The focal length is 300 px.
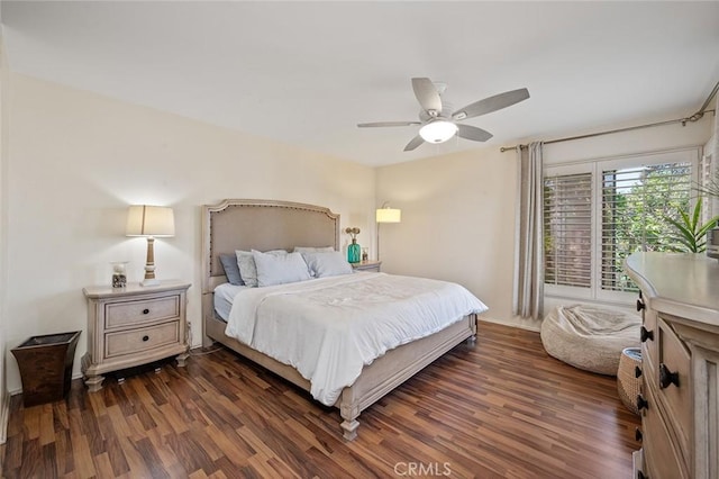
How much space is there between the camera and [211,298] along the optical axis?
338 centimetres

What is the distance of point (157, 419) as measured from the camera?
207 cm

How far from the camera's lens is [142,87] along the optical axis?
8.66 ft

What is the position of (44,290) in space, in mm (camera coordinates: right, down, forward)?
(-2630, 427, 2512)

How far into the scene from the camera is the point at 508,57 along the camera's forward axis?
2160mm

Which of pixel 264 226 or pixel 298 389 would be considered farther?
pixel 264 226

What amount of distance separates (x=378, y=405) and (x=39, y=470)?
1.98 m

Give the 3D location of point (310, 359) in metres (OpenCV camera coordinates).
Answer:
(-0.34, 0.83, 2.08)

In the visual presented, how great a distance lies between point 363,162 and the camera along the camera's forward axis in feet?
17.6

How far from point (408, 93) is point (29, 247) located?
3.42m

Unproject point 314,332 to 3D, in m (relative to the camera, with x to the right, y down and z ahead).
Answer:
(-0.32, 0.64, 2.09)

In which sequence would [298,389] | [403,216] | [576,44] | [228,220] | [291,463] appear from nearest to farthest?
[291,463] → [576,44] → [298,389] → [228,220] → [403,216]

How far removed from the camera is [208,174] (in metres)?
3.49

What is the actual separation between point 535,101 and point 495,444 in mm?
2891

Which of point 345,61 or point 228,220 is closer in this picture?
point 345,61

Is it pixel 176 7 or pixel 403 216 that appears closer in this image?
pixel 176 7

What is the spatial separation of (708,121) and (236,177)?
4.98 metres

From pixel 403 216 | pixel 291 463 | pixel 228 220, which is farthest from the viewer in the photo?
pixel 403 216

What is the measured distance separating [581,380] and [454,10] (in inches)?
119

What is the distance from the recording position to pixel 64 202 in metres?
2.60

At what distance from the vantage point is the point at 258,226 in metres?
3.87

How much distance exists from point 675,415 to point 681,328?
27 centimetres

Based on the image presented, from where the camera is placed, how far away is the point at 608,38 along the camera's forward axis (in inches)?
77.3
